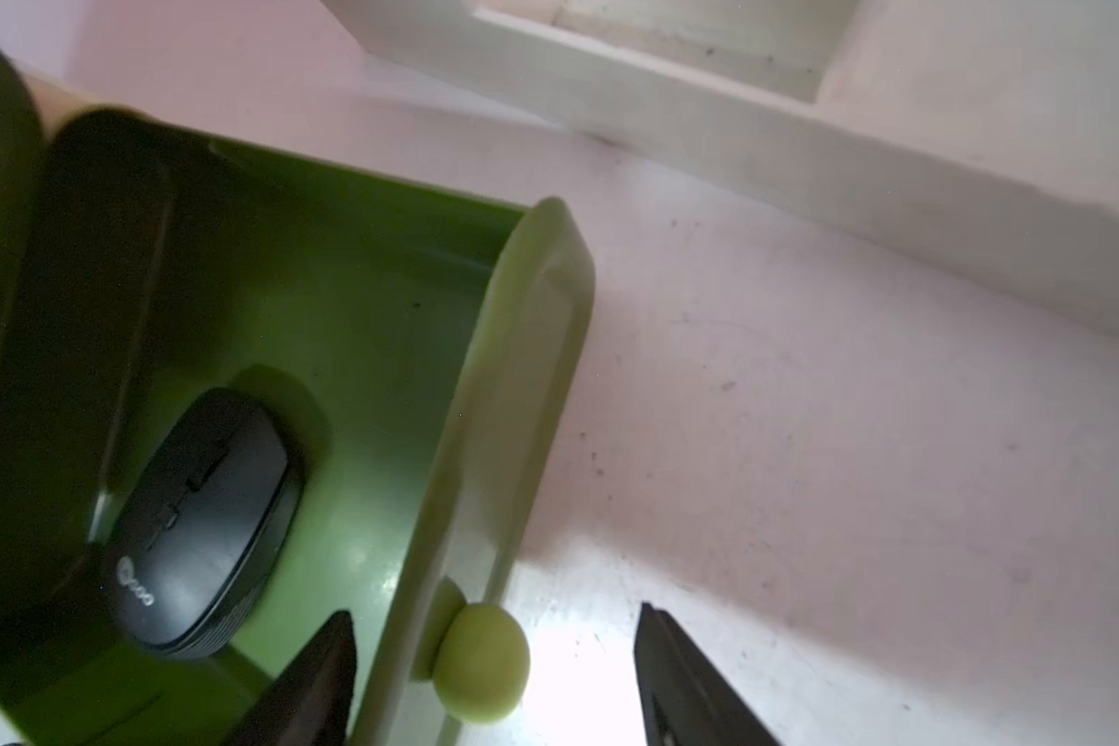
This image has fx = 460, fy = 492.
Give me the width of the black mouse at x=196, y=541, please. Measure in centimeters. Approx. 6.1 centimeters.
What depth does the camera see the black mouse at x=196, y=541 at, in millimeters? Approx. 168 millimeters.
